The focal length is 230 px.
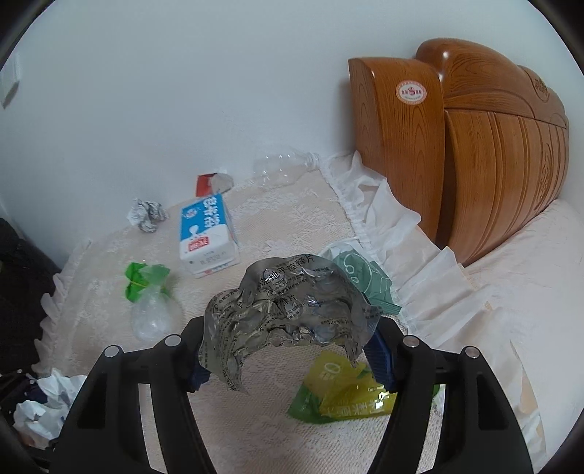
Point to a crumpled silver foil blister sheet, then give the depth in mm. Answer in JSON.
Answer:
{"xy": [288, 310], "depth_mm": 80}

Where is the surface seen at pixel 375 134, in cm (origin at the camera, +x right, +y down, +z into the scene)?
(12.3, -15.6, 28.8)

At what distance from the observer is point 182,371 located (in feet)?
0.202

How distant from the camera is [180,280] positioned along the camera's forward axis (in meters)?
0.265

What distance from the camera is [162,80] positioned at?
238 millimetres

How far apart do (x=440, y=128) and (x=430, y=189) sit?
11.0cm

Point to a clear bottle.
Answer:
(284, 170)

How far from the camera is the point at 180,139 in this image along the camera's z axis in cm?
31.8

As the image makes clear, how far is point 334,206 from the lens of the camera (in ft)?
1.011

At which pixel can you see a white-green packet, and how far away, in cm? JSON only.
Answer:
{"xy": [361, 277], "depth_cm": 17.9}

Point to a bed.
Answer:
[529,292]

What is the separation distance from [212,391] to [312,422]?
0.318 feet

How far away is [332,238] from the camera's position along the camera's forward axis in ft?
0.881

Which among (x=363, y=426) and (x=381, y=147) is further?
(x=381, y=147)

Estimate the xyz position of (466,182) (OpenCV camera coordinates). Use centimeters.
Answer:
(31.4, -10.5, 30.3)

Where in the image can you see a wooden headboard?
[474,146]

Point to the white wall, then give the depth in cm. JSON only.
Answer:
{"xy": [182, 91], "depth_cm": 26.3}

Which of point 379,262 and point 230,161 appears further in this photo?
point 230,161

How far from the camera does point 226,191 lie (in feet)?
1.261

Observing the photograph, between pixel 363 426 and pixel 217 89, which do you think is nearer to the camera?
pixel 363 426

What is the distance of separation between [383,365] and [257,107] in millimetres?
369

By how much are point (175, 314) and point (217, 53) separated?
0.359 meters

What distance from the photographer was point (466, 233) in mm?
369
